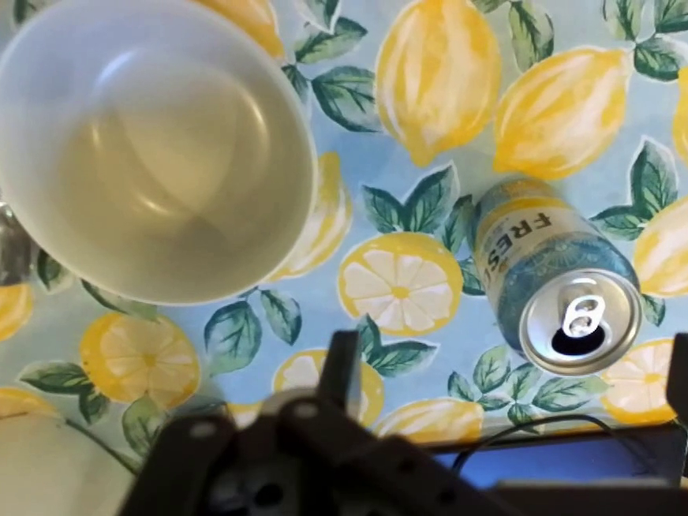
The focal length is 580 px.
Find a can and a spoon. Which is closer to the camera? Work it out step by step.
Can: pixel (558, 277), depth: about 23.9 cm
Spoon: pixel (1, 245), depth: about 32.1 cm
Compare the depths: 23.9 < 32.1
Closer to the camera: can
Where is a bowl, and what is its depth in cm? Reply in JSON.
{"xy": [147, 136], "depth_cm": 31.2}
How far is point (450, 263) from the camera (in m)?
0.365
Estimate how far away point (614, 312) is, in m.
0.249
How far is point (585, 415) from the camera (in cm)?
42.3
